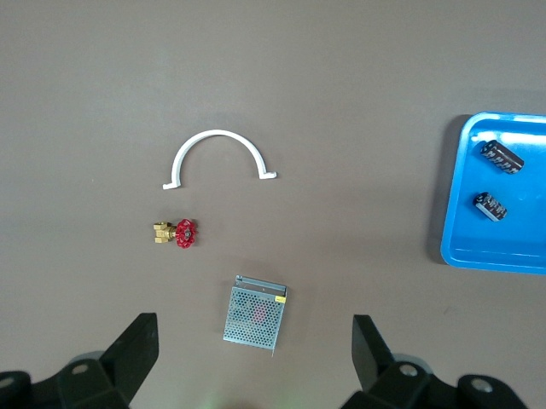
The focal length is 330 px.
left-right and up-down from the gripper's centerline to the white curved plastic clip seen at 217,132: Left 90 millimeters; up 155 millimeters
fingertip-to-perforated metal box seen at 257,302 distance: 447 millimeters
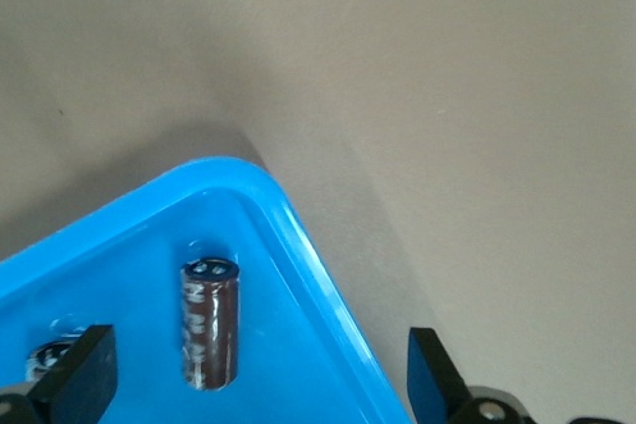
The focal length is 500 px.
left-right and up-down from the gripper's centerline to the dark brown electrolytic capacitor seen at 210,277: Left 31 millimeters; up 0 millimeters
